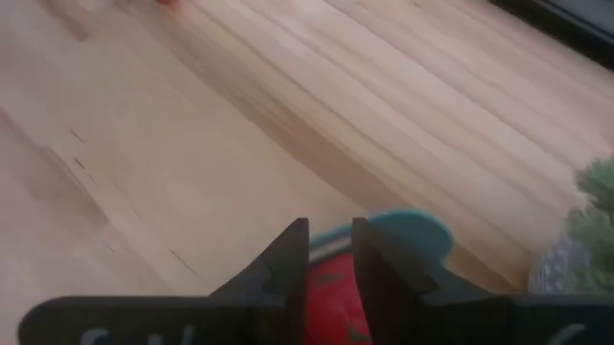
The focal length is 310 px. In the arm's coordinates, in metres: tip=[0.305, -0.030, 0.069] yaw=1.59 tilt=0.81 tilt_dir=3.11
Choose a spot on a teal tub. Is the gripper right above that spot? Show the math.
Teal tub: at (416, 230)
Spot straight below the gripper: (322, 251)
Error right in the picture ≈ 0.043 m
Error up in the picture ≈ 0.008 m
Picture right, in the arm's axes = (cos(yaw), sin(yaw)) = (cos(1.59), sin(1.59)) = (-0.019, 1.000)
Picture up, in the arm's axes = (-sin(yaw), cos(yaw)) = (-1.000, -0.019)
Move = error right × picture right + error up × picture up = 0.043 × (-0.019, 1.000) + 0.008 × (-1.000, -0.019) = (-0.009, 0.043) m
New position = tip + move = (0.305, -0.030) + (-0.009, 0.043) = (0.296, 0.013) m
Length of the move = √((-0.009)² + 0.043²) = 0.044 m
Lined up (within 0.02 m)? 0.044 ≥ 0.02, so no
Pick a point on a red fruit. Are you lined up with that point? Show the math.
Red fruit: at (330, 297)
Spot straight below the gripper: (322, 251)
Error right in the picture ≈ 0.003 m
Error up in the picture ≈ -0.021 m
Picture right, in the arm's axes = (cos(yaw), sin(yaw)) = (cos(1.59), sin(1.59)) = (-0.019, 1.000)
Picture up, in the arm's axes = (-sin(yaw), cos(yaw)) = (-1.000, -0.019)
Move = error right × picture right + error up × picture up = 0.003 × (-0.019, 1.000) + (-0.021) × (-1.000, -0.019) = (0.021, 0.003) m
New position = tip + move = (0.305, -0.030) + (0.021, 0.003) = (0.326, -0.027) m
Length of the move = √(0.021² + 0.003²) = 0.021 m
Lined up (within 0.02 m)? 0.021 ≥ 0.02, so no
